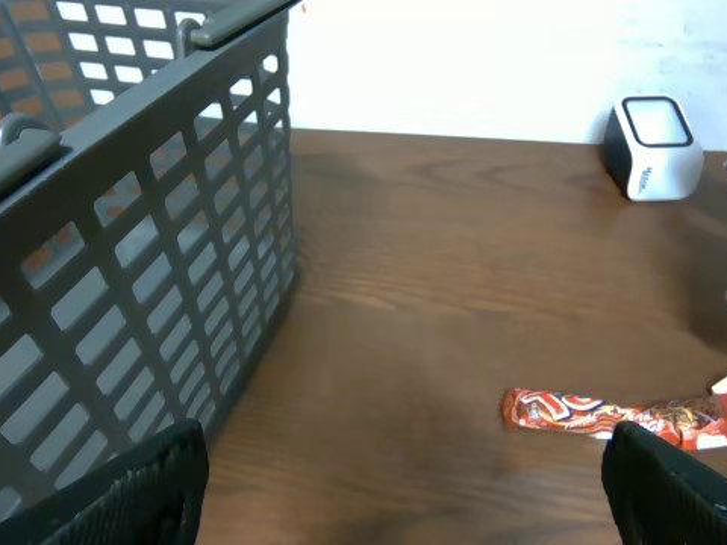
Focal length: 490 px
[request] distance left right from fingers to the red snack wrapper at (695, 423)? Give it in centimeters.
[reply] right by 21.3cm
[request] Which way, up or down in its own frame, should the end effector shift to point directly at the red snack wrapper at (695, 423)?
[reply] down
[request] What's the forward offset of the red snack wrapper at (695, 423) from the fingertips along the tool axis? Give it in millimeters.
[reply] 200mm
